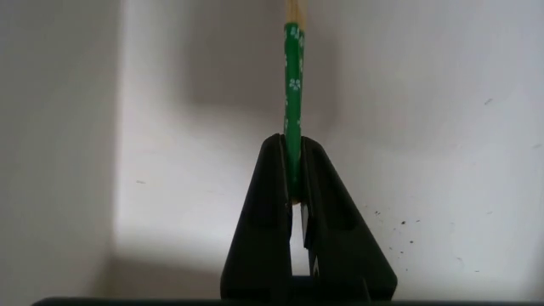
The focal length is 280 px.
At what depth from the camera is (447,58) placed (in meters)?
0.17

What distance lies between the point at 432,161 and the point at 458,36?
3.07 inches

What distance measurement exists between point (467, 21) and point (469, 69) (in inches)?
1.08

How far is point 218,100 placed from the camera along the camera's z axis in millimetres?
178

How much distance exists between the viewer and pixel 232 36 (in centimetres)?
16.7

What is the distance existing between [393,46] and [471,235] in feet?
0.46

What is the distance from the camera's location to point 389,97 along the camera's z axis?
0.17m

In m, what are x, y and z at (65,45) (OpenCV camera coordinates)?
(-0.104, -0.054, 0.138)

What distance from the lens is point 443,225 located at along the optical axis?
19.2 centimetres

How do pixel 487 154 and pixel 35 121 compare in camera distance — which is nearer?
pixel 35 121

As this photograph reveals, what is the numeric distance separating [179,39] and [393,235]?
0.19 m

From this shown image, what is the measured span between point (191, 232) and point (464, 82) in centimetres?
20.6

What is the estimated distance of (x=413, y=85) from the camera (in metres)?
0.17

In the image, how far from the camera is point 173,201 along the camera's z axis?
0.20 m

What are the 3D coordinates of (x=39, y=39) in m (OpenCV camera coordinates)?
(-0.105, -0.051, 0.125)

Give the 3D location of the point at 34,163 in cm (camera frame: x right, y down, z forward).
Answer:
(-11.5, 0.5, 13.3)

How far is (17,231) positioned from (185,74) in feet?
0.39

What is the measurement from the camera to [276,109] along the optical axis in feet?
0.58

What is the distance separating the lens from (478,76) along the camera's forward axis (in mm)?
168

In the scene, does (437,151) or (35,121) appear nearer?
(35,121)
